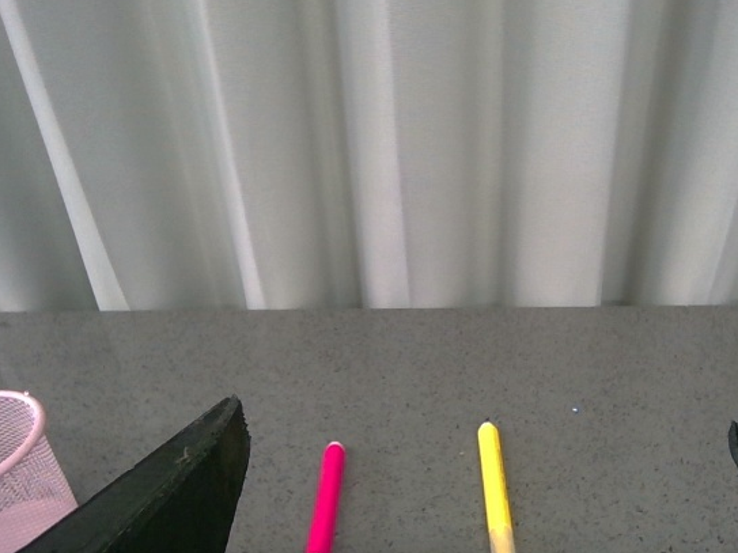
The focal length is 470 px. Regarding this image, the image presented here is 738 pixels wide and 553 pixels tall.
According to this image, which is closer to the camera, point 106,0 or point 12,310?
point 106,0

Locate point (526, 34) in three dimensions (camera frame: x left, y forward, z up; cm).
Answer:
(-15.6, 44.3, 24.0)

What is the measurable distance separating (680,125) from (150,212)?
2.023 ft

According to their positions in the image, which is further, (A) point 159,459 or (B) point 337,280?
(B) point 337,280

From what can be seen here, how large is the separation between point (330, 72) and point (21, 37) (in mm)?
293

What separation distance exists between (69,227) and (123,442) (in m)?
0.298

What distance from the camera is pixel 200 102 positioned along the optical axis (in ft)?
1.724

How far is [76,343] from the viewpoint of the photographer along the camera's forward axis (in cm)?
58.5

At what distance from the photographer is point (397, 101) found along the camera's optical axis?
47.9 cm

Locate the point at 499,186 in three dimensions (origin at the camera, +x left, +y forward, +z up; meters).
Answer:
(-0.151, 0.522, 0.103)

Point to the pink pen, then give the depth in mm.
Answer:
(322, 515), 346 mm

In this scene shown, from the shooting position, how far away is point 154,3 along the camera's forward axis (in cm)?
49.8

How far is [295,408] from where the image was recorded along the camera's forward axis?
1.502 ft

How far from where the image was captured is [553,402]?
0.423 meters

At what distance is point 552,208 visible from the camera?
1.677 ft

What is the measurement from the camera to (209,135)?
535 mm

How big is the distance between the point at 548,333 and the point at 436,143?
9.78 inches

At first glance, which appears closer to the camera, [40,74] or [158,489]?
[158,489]
